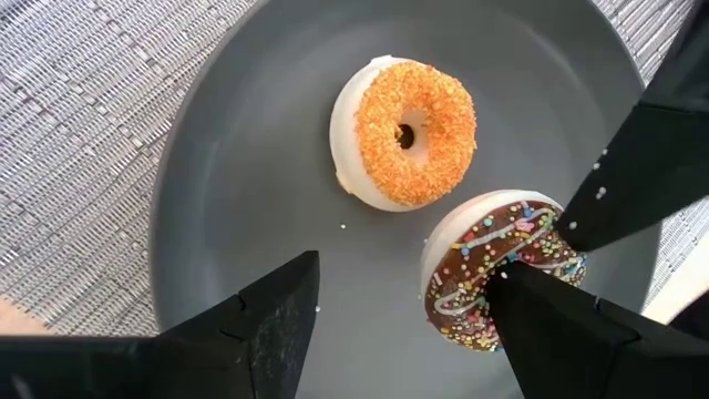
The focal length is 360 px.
Q1. Give me the in-plane correction for aiming the gripper at the orange mini donut at column 404, row 132. Answer in cm. A rough figure will do.
A1. Move 1 centimeter to the right and 4 centimeters up to align with the orange mini donut at column 404, row 132.

Q2. Give me the in-plane correction for aiming the gripper at the dark grey plate at column 222, row 176. Answer in cm. A rough figure will do.
A2. Move 5 centimeters to the left and 2 centimeters up to align with the dark grey plate at column 222, row 176.

Q3. How far must you still advance to be level with the orange mini donut at column 404, row 132? Answer in cm. A rough figure will do.
A3. 3 centimeters in the pointing direction.

